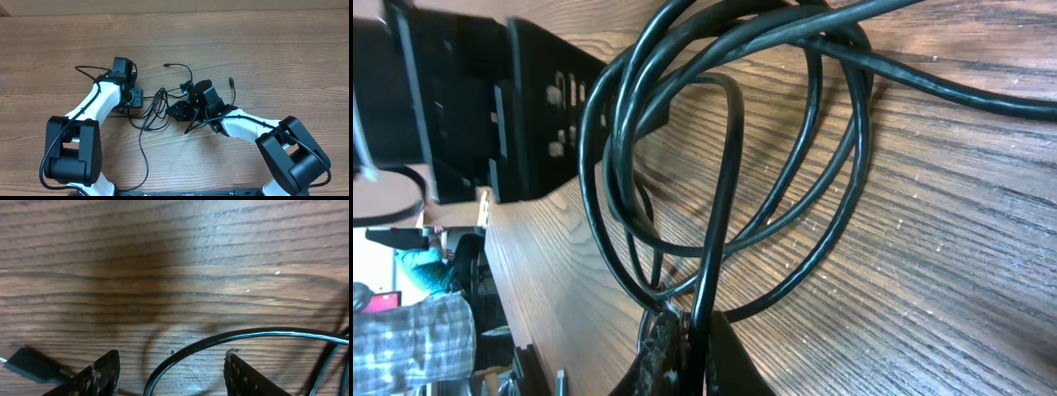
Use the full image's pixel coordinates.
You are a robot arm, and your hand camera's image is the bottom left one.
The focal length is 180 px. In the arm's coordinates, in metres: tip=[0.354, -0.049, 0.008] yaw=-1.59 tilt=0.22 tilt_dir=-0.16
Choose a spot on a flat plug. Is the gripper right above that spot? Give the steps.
Flat plug: at (30, 364)
Where the gripper would land: (172, 345)
Error right in the image: about -0.084 m
Error up in the image: about -0.009 m
Image right, in the arm's axes = (cos(yaw), sin(yaw)) = (cos(-1.59), sin(-1.59)) = (-0.019, -1.000)
Image up, in the arm's axes = (-sin(yaw), cos(yaw)) = (1.000, -0.019)
Move = error right * image right + error up * image up = -0.084 * (-0.019, -1.000) + (-0.009) * (1.000, -0.019) = (-0.007, 0.084) m
Target = tip + move = (0.354, -0.049) + (-0.007, 0.084) = (0.347, 0.035) m
Length of the move = sqrt((-0.007)^2 + 0.084^2) = 0.084 m
Lined up (within 0.02 m)? 0.084 >= 0.02, so no
